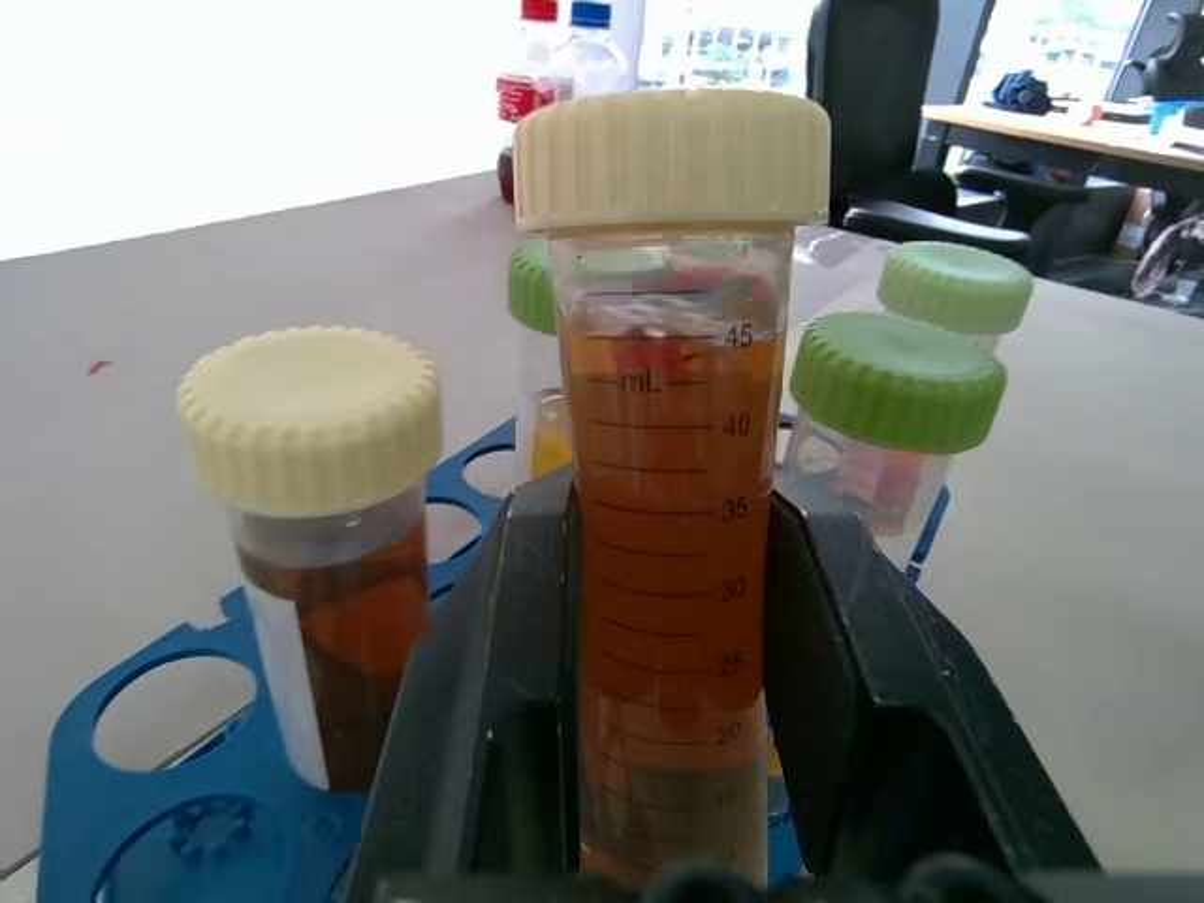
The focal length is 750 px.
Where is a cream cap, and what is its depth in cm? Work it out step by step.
Location: (315, 422)
Opposite edges: (187, 432), (439, 411)
Size in the image = √((439 − 187)² + (432 − 411)²) = 253 px
True size ≈ 3.3 cm
Distance = focal length × true size / size in the image = 750 × 3.3 / 253 = 9.8 cm
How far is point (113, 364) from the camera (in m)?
0.363
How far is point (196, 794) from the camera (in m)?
0.124
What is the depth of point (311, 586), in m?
0.109
